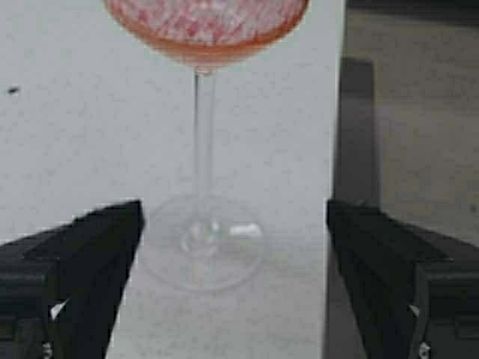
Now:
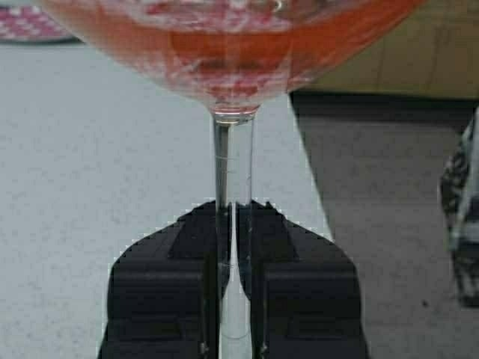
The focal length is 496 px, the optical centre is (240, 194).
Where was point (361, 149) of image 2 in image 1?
[444, 55]
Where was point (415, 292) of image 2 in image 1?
[465, 195]
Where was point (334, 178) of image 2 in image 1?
[410, 81]
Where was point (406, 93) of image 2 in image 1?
out of view
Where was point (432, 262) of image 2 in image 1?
out of view
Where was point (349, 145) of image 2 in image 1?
[432, 49]
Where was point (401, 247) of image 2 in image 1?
[462, 153]
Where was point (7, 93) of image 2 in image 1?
out of view
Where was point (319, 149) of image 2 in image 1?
[400, 51]
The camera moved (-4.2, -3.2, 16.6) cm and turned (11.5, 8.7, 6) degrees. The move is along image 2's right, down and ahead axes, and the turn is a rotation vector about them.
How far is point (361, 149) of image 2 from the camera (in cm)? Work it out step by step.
In image 1: (444, 55)
Lens distortion: small
Corrected for the turn = (444, 55) rotated by (-11.5, -8.7, -6) degrees = (346, 147)
Shift in x = 346 - 361 = -15 px
Pixels from centre = 346 - 240 = 106 px
Depth = (focal length * move right - pixels from centre * move ahead) / shift = (496 * (-4.2) - 106 * 16.6) / (-15) = (-2083.2 - 1759.6) / (-15) = -3842.8 / (-15) = 256.2 cm
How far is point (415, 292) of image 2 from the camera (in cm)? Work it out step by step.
In image 1: (465, 195)
Lens distortion: small
Corrected for the turn = (465, 195) rotated by (-11.5, -8.7, -6) degrees = (386, 274)
Shift in x = 386 - 415 = -29 px
Pixels from centre = 386 - 240 = 146 px
Depth = (focal length * move right - pixels from centre * move ahead) / shift = (496 * (-4.2) - 146 * 16.6) / (-29) = (-2083.2 - 2423.6) / (-29) = -4506.8 / (-29) = 155.4 cm
